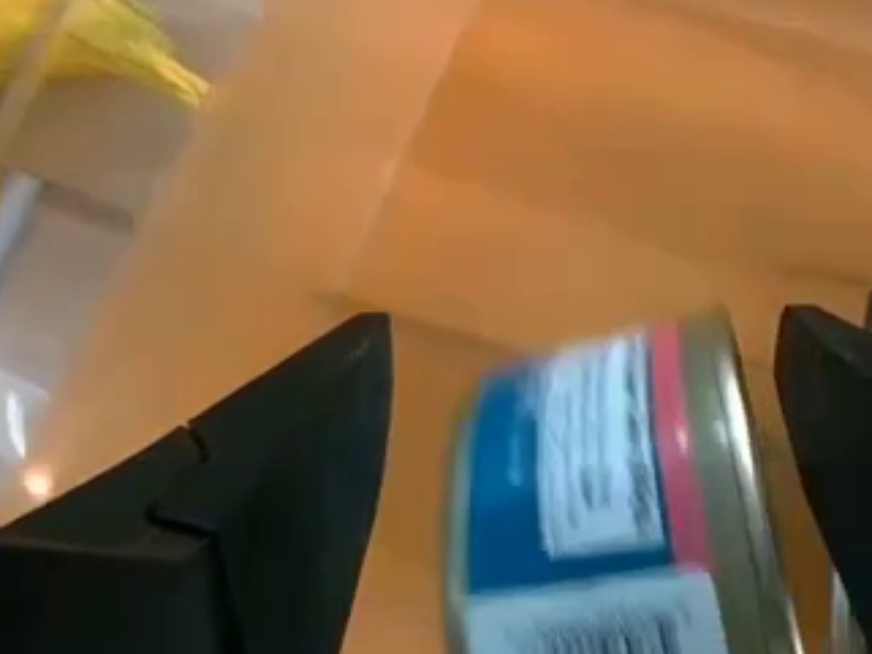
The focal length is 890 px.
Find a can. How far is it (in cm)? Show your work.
Location: (618, 603)
Opposite edges: (448, 545), (763, 506)
Size in the image = sqrt((763 - 448)^2 + (545 - 506)^2) = 317 px
Real size ≈ 4.3 cm
Distance from the camera = focal length * real size / size in the image = 890 * 4.3 / 317 = 12.1 cm
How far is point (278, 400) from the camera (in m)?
0.079
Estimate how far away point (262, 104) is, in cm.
18.0
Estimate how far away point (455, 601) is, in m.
0.118
